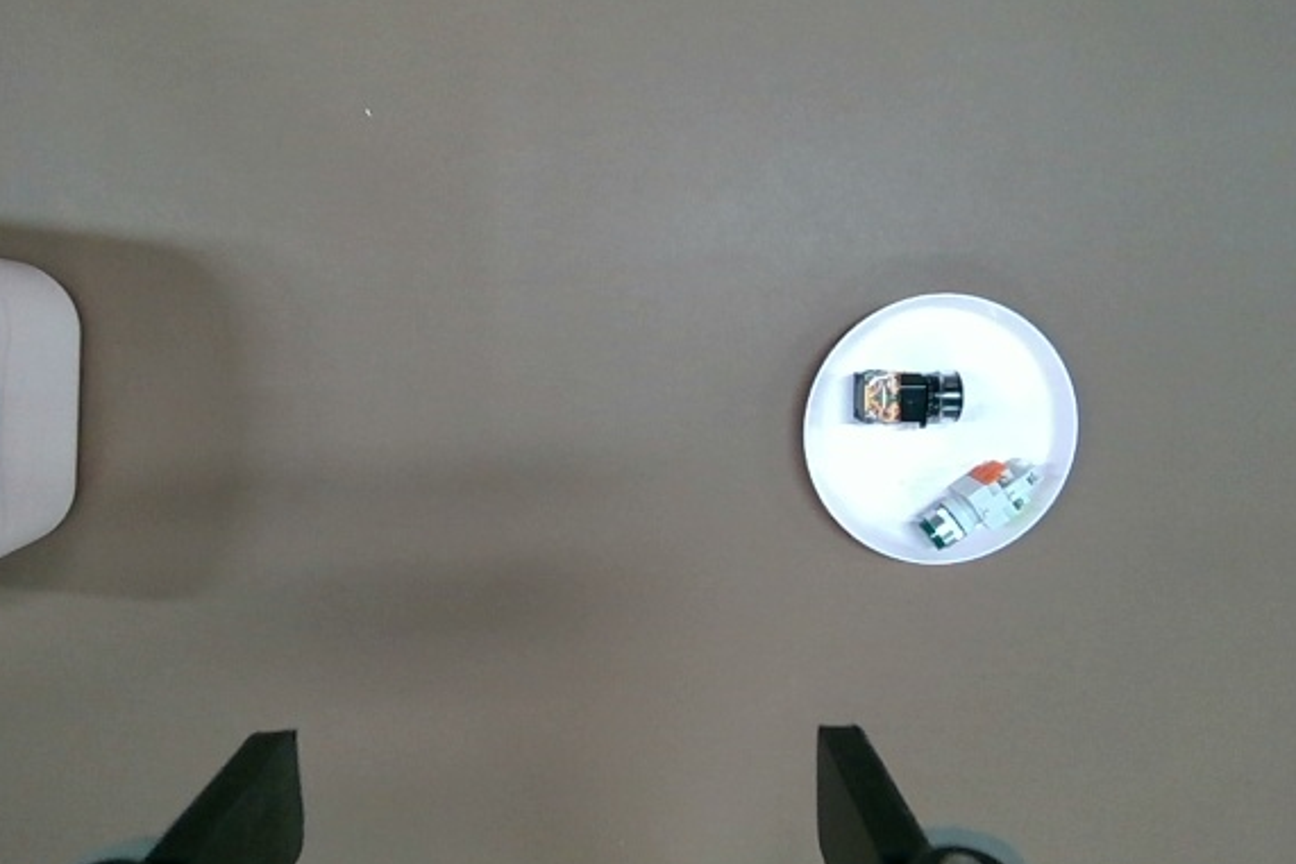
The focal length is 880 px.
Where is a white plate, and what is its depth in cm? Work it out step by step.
Pixel: (874, 472)
Edge pixels: (804, 429), (1076, 429)
Size in the image = 1076 - 804 = 272 px
Real size ≈ 18.5 cm
Depth = focal length × real size / size in the image = 880 × 18.5 / 272 = 59.9 cm
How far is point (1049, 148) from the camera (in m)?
0.58
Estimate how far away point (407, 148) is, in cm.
59.6
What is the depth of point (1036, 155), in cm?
58.6
